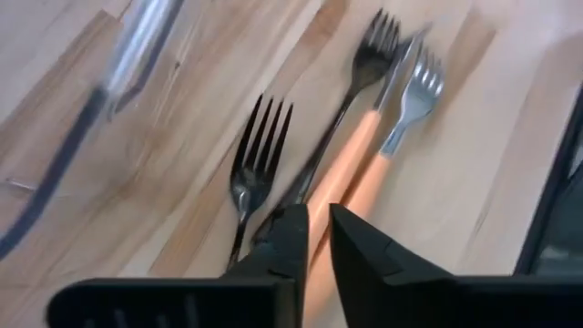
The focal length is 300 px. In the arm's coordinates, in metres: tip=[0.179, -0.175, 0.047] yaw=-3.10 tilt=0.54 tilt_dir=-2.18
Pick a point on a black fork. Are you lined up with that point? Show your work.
Black fork: pixel (255, 169)
Where the gripper would land: (273, 207)
Error right in the picture ≈ -0.011 m
Error up in the picture ≈ 0.021 m
Picture right, in the arm's axes = (cos(yaw), sin(yaw)) = (cos(-3.10), sin(-3.10)) = (-0.999, -0.042)
Picture up, in the arm's axes = (-sin(yaw), cos(yaw)) = (0.042, -0.999)
Move = error right × picture right + error up × picture up = -0.011 × (-0.999, -0.042) + 0.021 × (0.042, -0.999) = (0.012, -0.021) m
Target = tip + move = (0.179, -0.175) + (0.012, -0.021) = (0.191, -0.196) m
Length of the move = √(0.012² + (-0.021)²) = 0.024 m
Lined up (within 0.02 m)? 0.024 ≥ 0.02, so no
